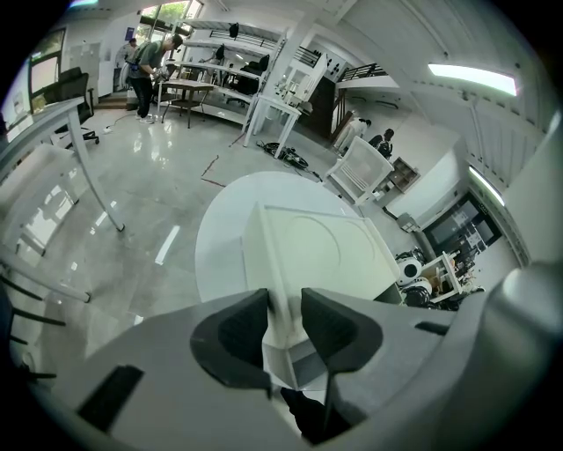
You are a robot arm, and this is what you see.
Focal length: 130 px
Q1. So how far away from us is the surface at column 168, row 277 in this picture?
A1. Around 58.3 centimeters

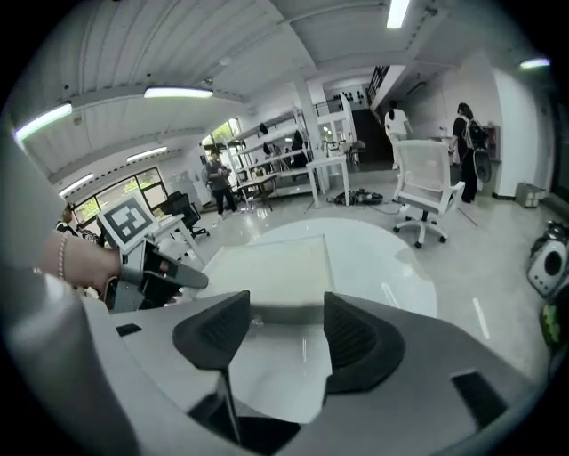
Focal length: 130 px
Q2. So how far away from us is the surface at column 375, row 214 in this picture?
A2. Around 159.6 centimeters

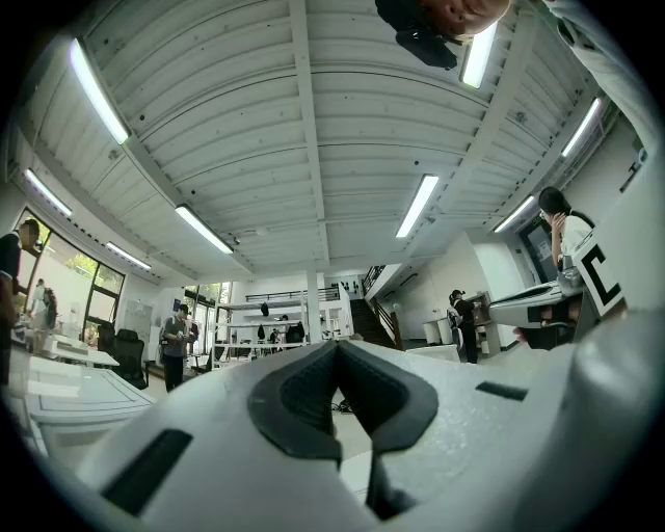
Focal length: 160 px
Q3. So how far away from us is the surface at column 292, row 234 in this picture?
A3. Around 278.2 centimeters

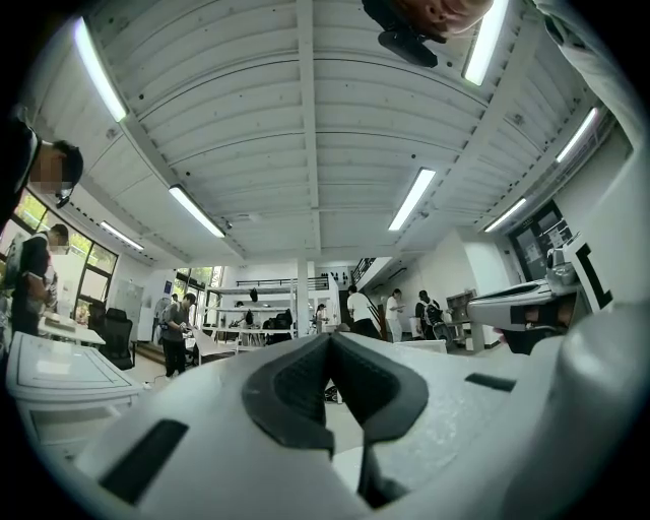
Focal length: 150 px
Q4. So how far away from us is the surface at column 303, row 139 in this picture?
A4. Around 141.6 centimeters

